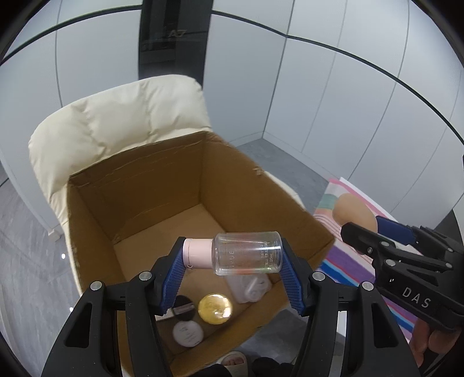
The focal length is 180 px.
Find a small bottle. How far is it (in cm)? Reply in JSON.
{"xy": [232, 253], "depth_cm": 10.0}
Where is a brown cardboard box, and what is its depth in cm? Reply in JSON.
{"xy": [192, 185], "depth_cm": 41.6}
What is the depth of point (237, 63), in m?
0.90
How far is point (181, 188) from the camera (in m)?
0.40
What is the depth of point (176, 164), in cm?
34.1
